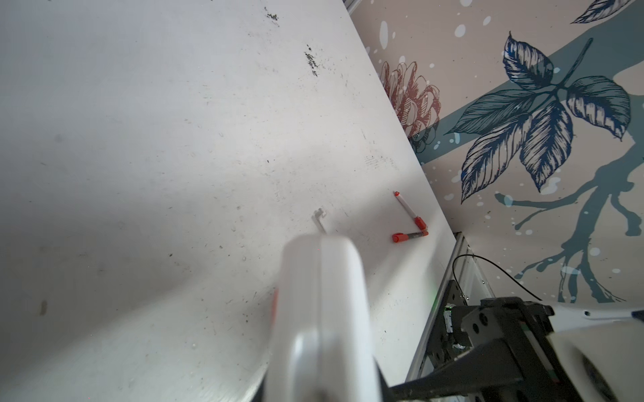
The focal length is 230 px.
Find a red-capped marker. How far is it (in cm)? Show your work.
Position in the image: (417, 218)
Opposite edges: (396, 191), (425, 230)
Apparent size = √((425 − 396)² + (230 − 191)²) = 49 px
True size ≈ 10.6 cm
Distance = focal length × true size ÷ apparent size = 230 × 10.6 ÷ 49 = 49.8 cm
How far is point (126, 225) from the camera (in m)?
0.171
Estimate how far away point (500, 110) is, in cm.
53.2
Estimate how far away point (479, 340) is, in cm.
16.6
